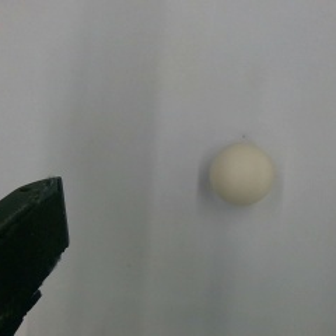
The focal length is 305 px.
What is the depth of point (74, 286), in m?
0.241
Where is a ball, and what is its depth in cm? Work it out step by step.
Pixel: (242, 172)
Endpoints: (212, 154), (269, 192)
Size in the image = sqrt((269 - 212)**2 + (192 - 154)**2) = 69 px
True size ~ 4.1 cm
Distance = focal length * true size / size in the image = 305 * 4.1 / 69 = 18.1 cm
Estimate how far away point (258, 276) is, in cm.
21.2
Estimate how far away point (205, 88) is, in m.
0.223
